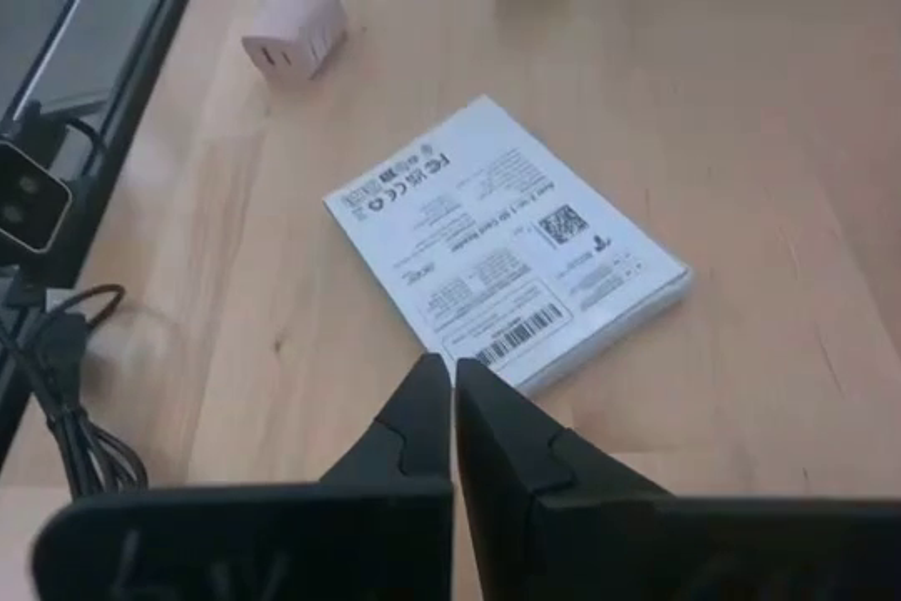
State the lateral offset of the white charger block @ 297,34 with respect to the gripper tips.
7.0 cm left
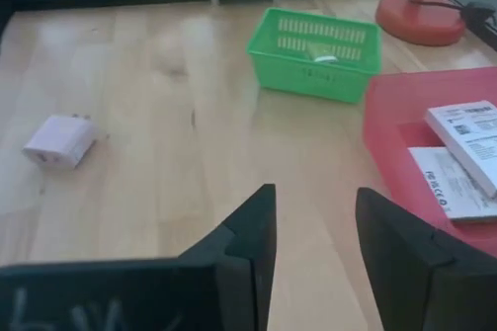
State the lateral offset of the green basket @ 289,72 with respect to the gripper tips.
1.9 cm left
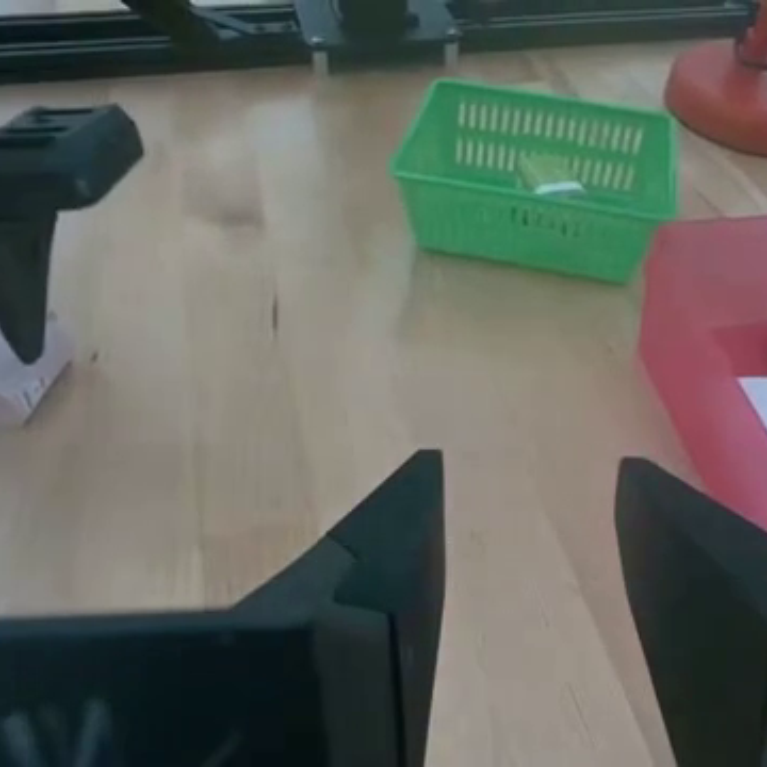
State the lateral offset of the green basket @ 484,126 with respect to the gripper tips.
1.3 cm left
